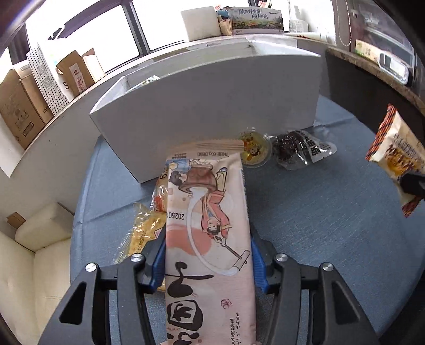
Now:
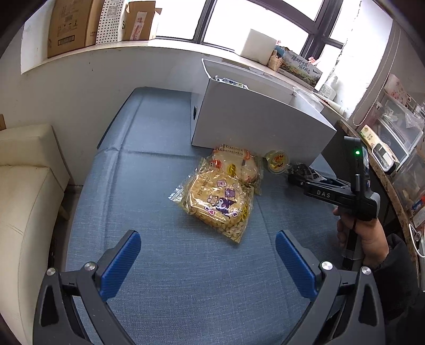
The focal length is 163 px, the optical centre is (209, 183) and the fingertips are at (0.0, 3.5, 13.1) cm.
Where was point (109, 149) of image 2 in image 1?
[76, 225]
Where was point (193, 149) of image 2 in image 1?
[144, 187]
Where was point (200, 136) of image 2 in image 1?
[137, 168]
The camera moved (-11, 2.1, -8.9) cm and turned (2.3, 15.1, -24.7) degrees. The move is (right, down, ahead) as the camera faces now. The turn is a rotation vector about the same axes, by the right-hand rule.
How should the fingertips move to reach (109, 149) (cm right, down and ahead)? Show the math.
Same point in image 1: (76, 225)
Lens distortion: too large to triangulate
Depth ≈ 21.8 cm
Right of the camera ≈ -15.7 cm
Down from the camera ≈ -5.4 cm
From the fingertips = (right, down, depth) - fingertips = (-15.7, -5.4, 21.8) - (0.0, 3.5, 13.1) = (-15.7, -8.9, 8.7) cm
Is that point where the fingertips would close? no
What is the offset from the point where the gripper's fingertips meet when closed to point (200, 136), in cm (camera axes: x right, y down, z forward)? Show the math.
Same point in image 1: (137, 168)
Lens distortion: small
Corrected for the turn = (137, 168) rotated by (-2.3, -15.1, 24.7) degrees = (94, 129)
Shift in x = 94 - 200 = -106 px
Pixels from centre = 94 - 209 = -115 px
Depth = (focal length * move right - pixels from centre * move ahead) / shift = (163 * (-11) - (-115) * (-8.9)) / (-106) = (-1793 - 1023.5) / (-106) = -2816.5 / (-106) = 26.6 cm
Right of the camera ≈ -1.6 cm
Down from the camera ≈ -8.0 cm
From the fingertips = (right, down, depth) - fingertips = (-1.6, -8.0, 26.6) - (0.0, 3.5, 13.1) = (-1.6, -11.5, 13.5) cm
Is that point where the fingertips would close? no
